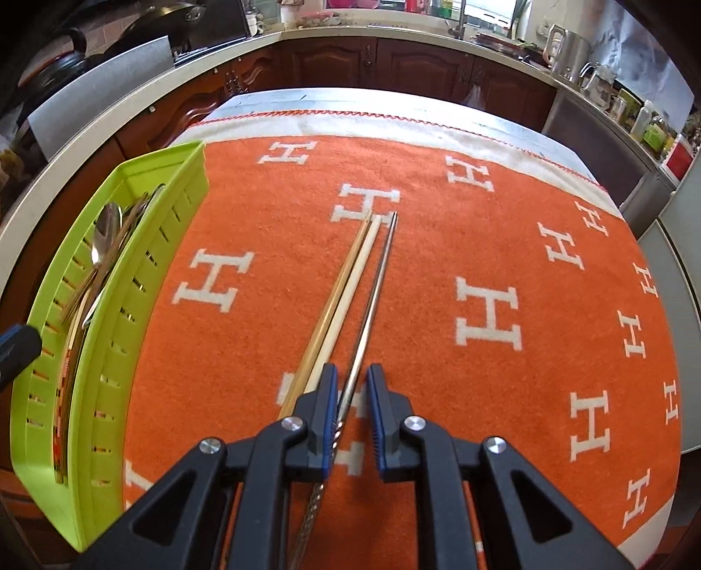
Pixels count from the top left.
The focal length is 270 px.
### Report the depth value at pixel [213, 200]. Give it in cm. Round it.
Roughly 19 cm from the viewpoint.

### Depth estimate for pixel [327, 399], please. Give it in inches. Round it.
Approximately 4 in.

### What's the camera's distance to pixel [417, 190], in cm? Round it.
I'd say 20 cm.

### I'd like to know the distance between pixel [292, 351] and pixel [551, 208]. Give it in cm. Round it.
Best guess: 27 cm.

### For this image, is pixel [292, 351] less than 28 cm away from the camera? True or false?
true

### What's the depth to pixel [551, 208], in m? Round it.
0.20 m.

